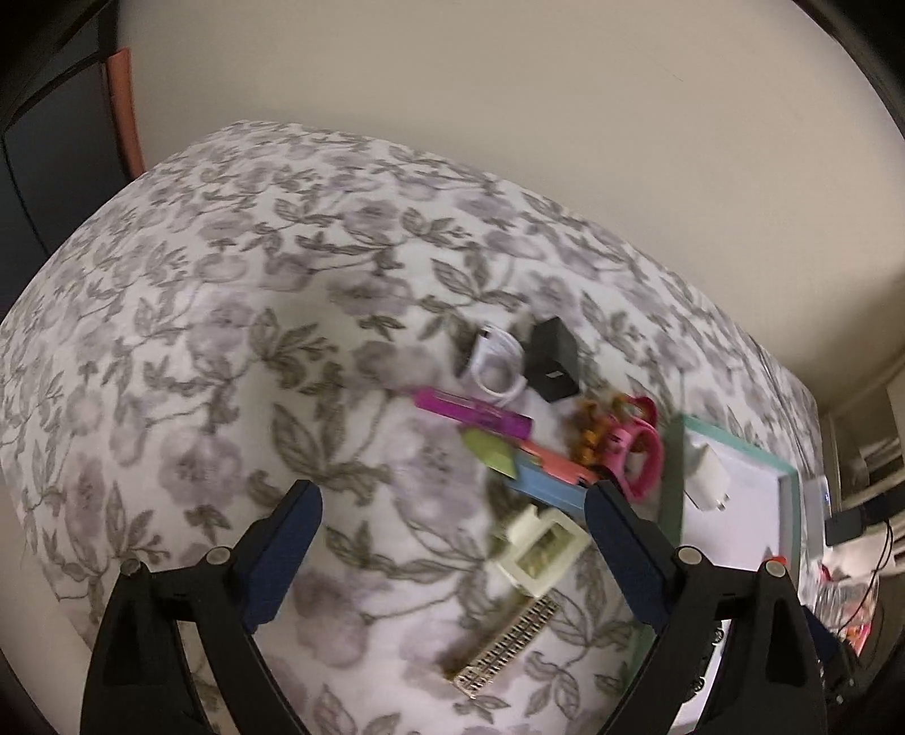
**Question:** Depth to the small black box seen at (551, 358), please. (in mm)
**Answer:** 227mm

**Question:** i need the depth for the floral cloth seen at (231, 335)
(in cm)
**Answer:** 23.8cm

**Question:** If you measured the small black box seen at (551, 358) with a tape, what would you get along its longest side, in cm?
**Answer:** 6.2cm

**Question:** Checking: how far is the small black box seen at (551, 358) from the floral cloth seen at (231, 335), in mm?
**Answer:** 246mm

